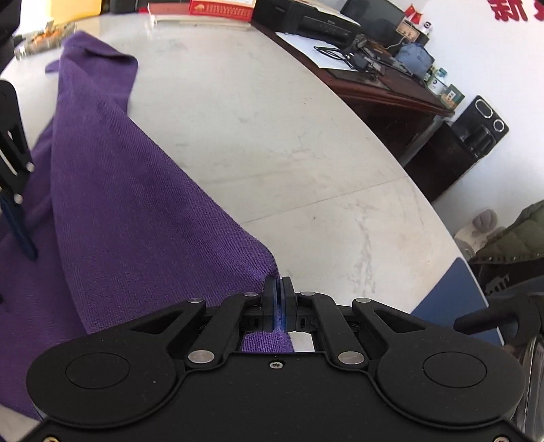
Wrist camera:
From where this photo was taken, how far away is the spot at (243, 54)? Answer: about 42.8 cm
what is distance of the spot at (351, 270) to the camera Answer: about 23.2 cm
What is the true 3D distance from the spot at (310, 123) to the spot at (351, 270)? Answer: about 22.3 cm
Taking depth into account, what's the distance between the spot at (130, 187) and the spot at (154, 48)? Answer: about 37.1 cm
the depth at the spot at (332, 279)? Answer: about 21.9 cm
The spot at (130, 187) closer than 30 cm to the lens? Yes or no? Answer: yes
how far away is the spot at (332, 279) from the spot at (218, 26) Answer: about 64.9 cm
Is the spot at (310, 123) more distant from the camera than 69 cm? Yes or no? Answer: no
